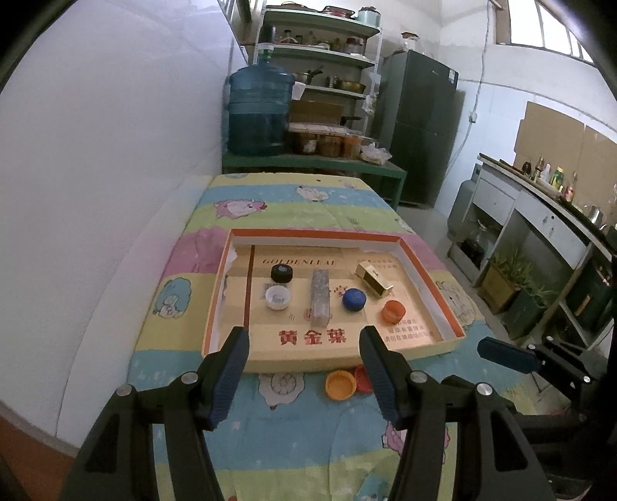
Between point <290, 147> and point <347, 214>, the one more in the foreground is point <347, 214>.
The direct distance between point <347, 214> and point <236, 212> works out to 24.5 cm.
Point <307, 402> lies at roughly 20.0 cm from the camera.
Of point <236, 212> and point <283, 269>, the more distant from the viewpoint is point <236, 212>.
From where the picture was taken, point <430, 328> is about 28.6 cm away.
